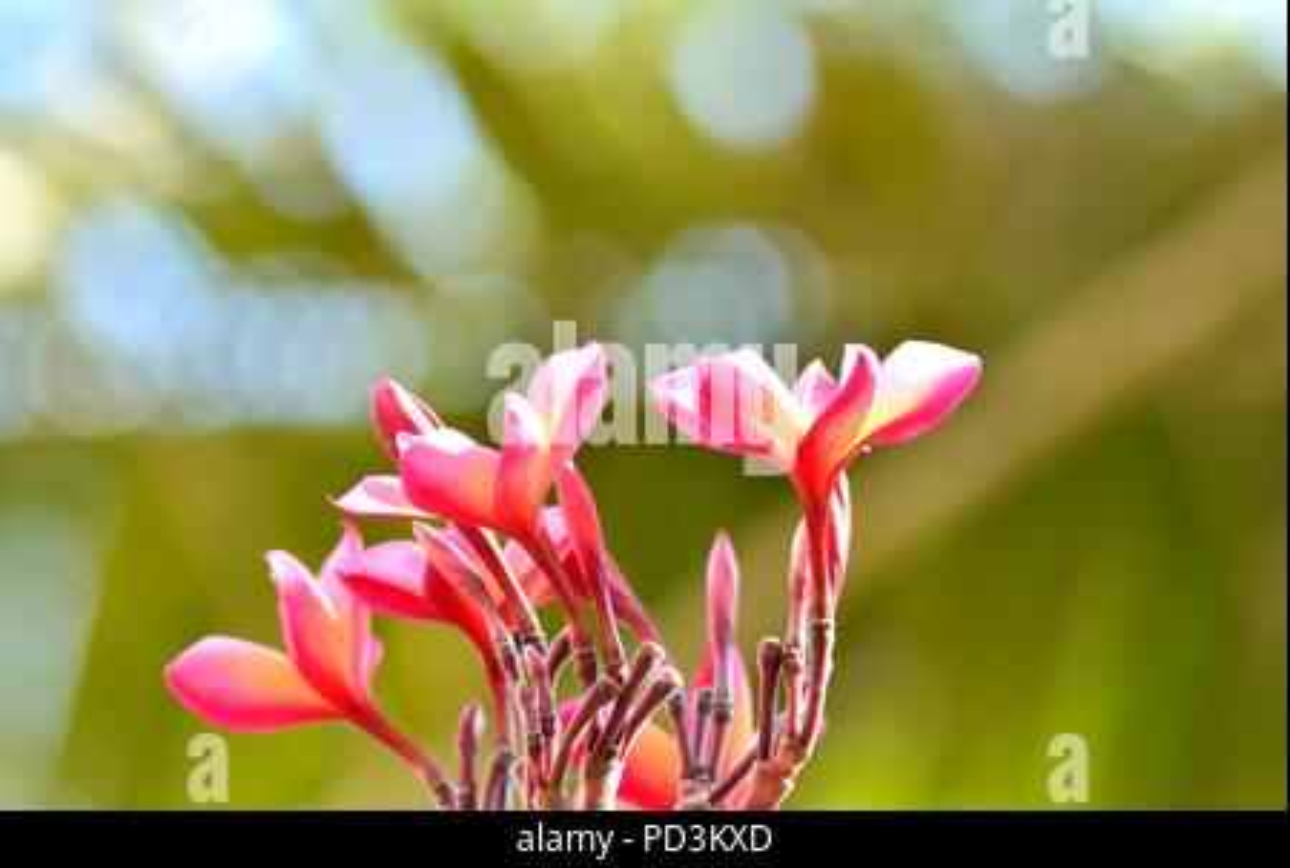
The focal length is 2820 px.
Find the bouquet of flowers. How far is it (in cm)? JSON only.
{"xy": [563, 560], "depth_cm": 63.2}
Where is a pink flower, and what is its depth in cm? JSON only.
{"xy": [815, 405], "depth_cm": 62.8}
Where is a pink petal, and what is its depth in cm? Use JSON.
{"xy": [548, 428], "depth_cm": 60.3}
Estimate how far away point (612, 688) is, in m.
0.58
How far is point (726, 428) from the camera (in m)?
0.61
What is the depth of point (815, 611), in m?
0.62
